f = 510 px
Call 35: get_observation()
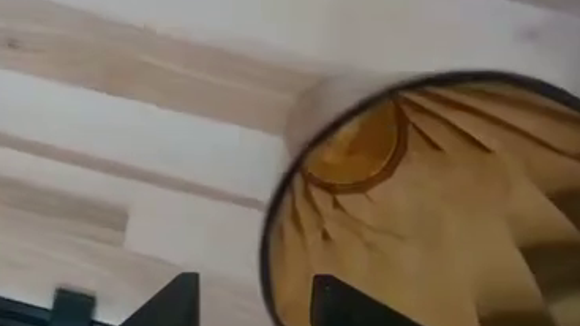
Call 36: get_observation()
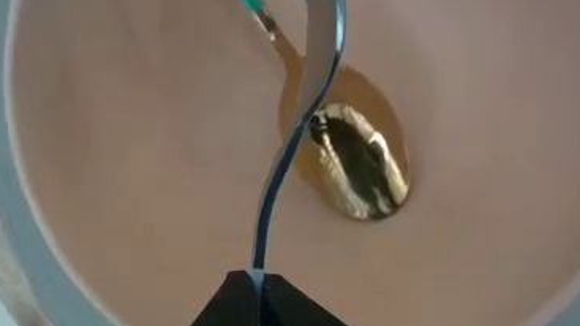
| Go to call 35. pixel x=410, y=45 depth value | 29.7 cm |
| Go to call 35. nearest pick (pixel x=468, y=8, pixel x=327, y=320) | Pixel x=327, y=320 |
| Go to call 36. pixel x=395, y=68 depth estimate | 22.6 cm |
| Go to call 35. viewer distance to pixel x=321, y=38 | 29.3 cm |
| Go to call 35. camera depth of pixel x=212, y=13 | 27.5 cm |
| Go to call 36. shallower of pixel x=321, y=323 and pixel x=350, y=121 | Pixel x=321, y=323 |
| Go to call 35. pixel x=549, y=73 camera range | 29.5 cm |
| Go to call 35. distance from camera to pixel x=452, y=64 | 29.8 cm |
